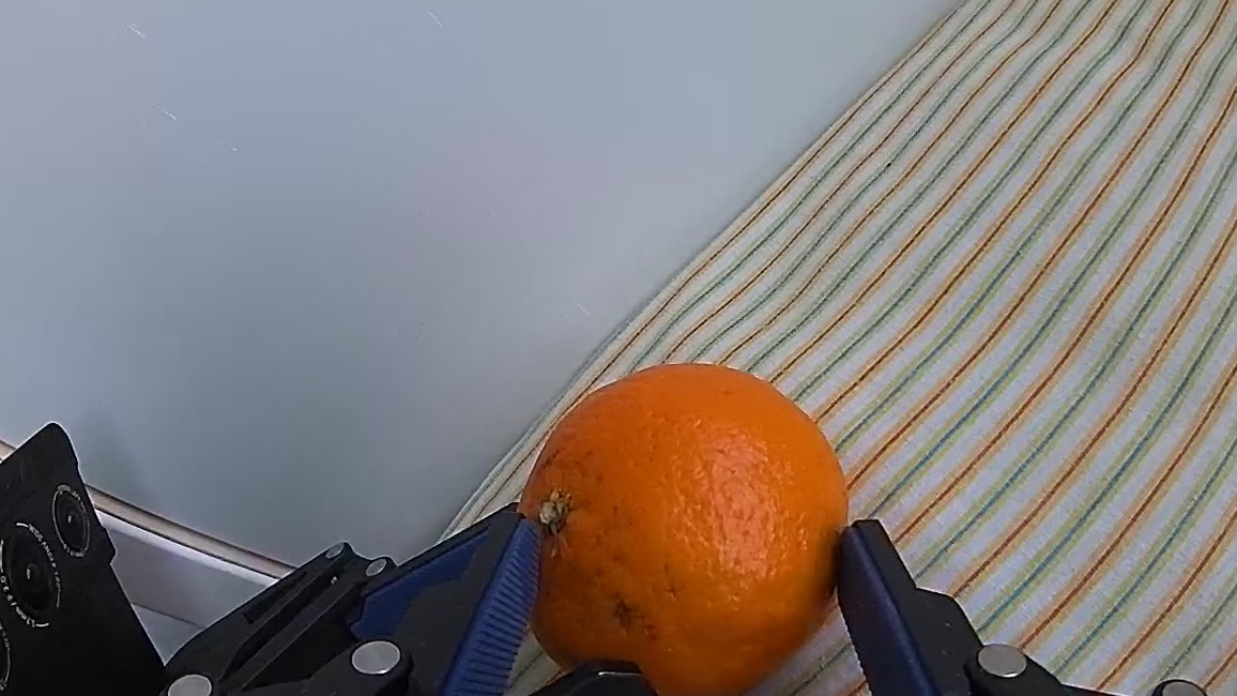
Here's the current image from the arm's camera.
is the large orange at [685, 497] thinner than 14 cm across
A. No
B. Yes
B
